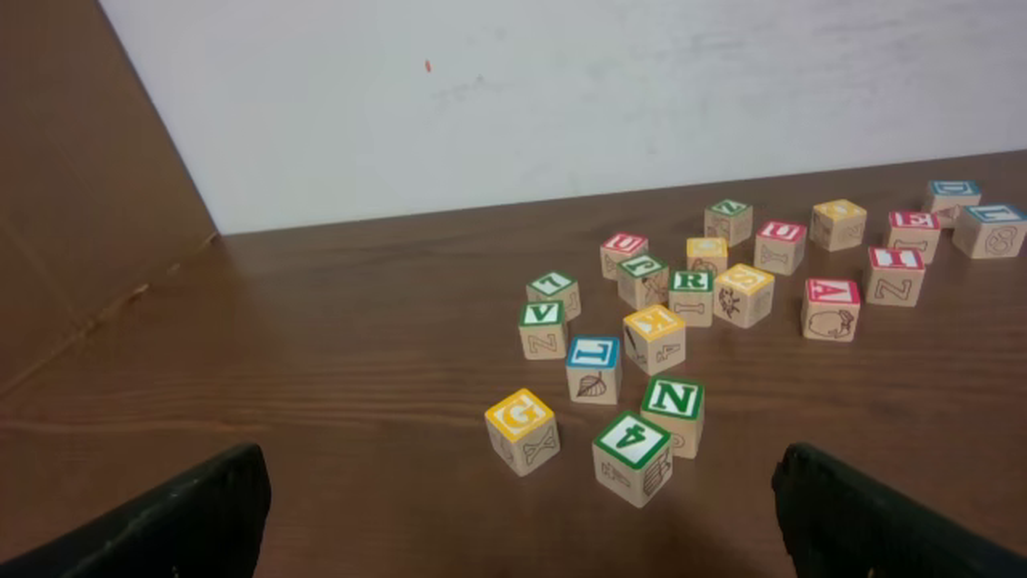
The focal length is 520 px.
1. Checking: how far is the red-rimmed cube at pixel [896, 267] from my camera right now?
About 34.7 cm.
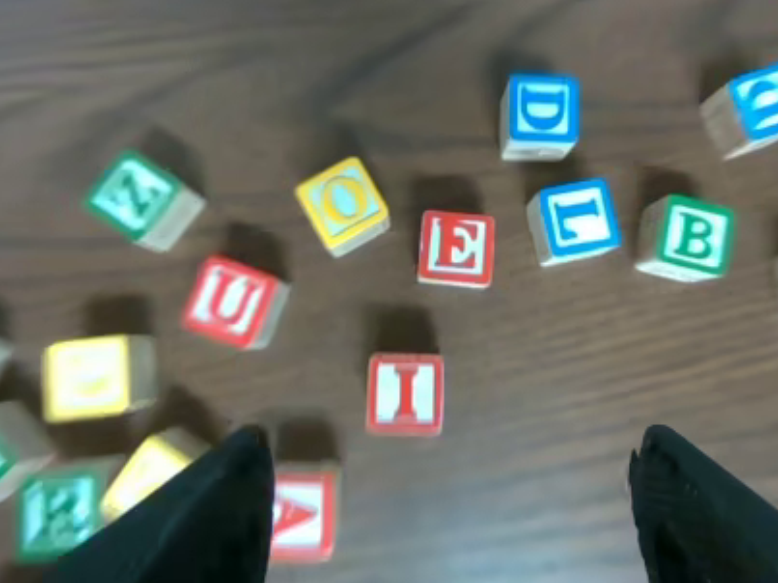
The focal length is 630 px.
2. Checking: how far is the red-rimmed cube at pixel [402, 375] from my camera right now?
About 24.6 cm.
